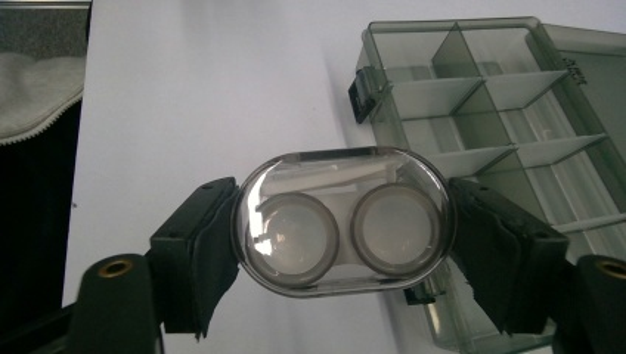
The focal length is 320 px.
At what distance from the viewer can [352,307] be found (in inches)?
6.98

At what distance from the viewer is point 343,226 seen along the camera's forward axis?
7.9 cm

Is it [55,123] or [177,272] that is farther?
[55,123]

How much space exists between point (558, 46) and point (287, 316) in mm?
284

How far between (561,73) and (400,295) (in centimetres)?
17.8

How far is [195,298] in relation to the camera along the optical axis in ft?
0.211

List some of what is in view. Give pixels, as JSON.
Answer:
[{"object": "clear oval case", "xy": [343, 220]}]

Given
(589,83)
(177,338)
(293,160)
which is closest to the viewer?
(293,160)

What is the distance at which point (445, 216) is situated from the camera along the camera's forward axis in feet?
0.268

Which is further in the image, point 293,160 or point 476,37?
point 476,37

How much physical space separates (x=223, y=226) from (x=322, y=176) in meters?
0.027

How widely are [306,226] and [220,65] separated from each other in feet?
0.616

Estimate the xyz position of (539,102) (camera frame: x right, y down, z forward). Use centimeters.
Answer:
(16.8, -5.5, 23.5)

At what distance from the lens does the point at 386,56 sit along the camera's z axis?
23.3cm

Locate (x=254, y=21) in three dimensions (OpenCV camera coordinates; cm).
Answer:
(-4.5, -12.1, 24.9)

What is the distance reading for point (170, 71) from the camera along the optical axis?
221 mm

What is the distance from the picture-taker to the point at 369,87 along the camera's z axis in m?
0.197

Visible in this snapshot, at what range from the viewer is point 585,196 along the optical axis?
8.54 inches
